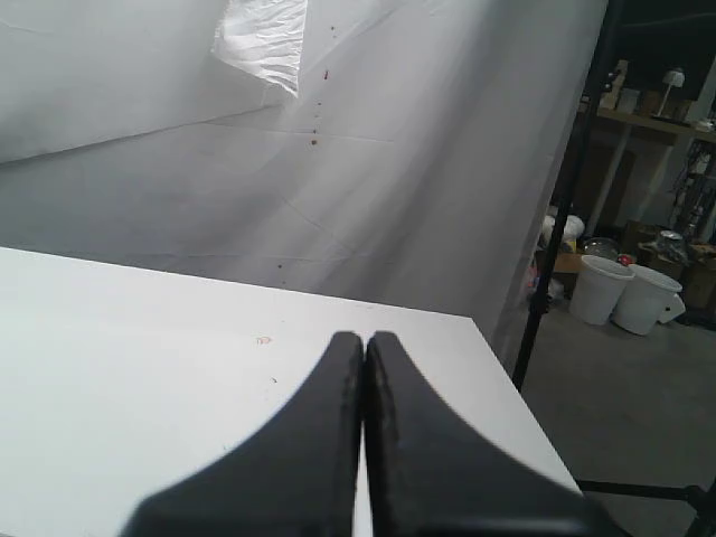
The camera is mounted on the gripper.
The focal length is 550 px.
What depth does the camera see pixel column 227, row 68 at?
[A] 60 cm
[B] 42 cm
[C] 30 cm
[D] 86 cm
-> D
I want to know how far pixel column 439, row 232 is from pixel column 326, row 93.
[A] 32 cm
[B] 105 cm
[C] 48 cm
[D] 71 cm
-> A
From where this photo was taken, how far away is pixel column 520, row 260?
[A] 106 cm
[B] 50 cm
-> A
camera to pixel column 308, row 270 longer than camera to pixel column 493, row 424?
[A] Yes
[B] No
-> A
Seen from the camera, which is farther off, pixel column 285, row 60 or pixel column 439, row 232?
[A] pixel column 285, row 60
[B] pixel column 439, row 232
-> B
Can you tell how far pixel column 326, row 93 is from the camera?
[A] 142 cm
[B] 90 cm
-> B
Can you estimate how far pixel column 285, row 60 is from pixel column 520, row 260?
[A] 27 cm
[B] 57 cm
[C] 18 cm
[D] 39 cm
-> B
